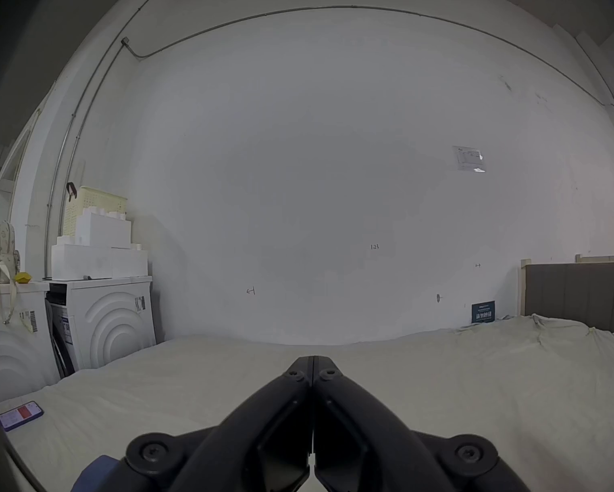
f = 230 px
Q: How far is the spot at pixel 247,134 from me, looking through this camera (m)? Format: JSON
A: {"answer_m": 1.243}
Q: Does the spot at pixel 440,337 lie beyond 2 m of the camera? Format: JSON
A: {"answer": false}
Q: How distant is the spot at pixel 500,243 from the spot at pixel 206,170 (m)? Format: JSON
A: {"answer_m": 1.808}
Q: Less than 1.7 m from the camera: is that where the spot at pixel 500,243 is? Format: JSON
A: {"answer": true}
